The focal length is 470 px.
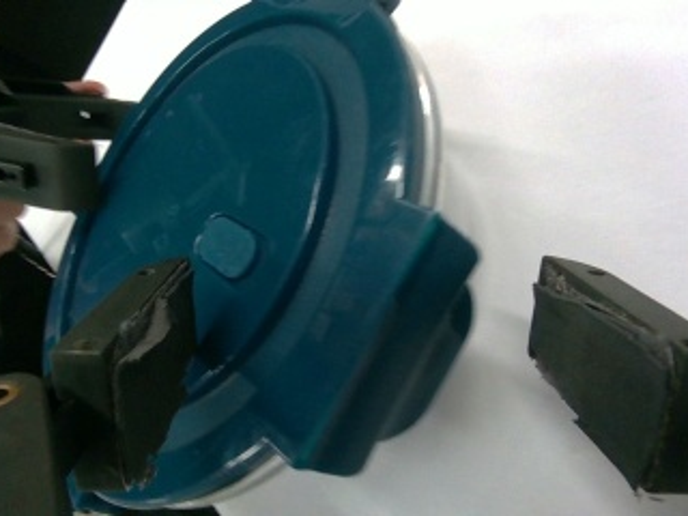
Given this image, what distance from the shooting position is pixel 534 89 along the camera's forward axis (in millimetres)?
157

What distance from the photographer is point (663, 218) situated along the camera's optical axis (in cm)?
12.3

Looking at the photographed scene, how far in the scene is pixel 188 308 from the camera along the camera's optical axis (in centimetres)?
8.5

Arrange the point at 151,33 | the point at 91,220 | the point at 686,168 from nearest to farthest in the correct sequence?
the point at 686,168, the point at 91,220, the point at 151,33

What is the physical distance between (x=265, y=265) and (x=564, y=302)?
5.9 centimetres

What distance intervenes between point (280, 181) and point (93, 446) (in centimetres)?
6.6

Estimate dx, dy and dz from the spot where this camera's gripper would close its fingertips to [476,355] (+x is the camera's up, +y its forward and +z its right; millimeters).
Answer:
(-22, 27, 35)

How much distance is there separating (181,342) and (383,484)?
9.2 cm

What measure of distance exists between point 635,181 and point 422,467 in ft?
0.328

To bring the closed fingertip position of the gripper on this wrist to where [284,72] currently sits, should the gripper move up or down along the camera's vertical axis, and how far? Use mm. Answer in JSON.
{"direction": "up", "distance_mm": 47}

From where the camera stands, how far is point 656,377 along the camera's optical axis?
0.214 feet

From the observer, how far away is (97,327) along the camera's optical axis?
66 mm

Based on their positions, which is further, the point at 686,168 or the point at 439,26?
the point at 439,26

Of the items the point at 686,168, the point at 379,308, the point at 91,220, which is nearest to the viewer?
the point at 379,308

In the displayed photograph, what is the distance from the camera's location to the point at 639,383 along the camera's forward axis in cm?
6.9

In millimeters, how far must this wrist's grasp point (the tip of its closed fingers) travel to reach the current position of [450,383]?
51

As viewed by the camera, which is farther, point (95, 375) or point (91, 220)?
point (91, 220)

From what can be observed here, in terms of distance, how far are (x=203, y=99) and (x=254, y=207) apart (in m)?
0.044

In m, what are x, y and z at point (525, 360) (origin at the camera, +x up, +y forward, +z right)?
(-0.028, 0.131, 0.050)

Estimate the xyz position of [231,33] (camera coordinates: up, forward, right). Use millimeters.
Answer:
(66, 136, -33)

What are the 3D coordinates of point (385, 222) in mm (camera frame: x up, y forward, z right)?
(7, 87, 8)

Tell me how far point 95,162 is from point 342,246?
10.4cm

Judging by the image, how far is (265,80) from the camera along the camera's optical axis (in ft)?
0.354

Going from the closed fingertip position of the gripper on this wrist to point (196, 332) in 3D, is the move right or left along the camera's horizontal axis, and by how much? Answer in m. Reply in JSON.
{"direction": "left", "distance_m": 0.033}

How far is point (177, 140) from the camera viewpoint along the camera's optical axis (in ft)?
0.458

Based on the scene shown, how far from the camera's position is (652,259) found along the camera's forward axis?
12.1cm

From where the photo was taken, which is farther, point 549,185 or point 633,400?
point 549,185
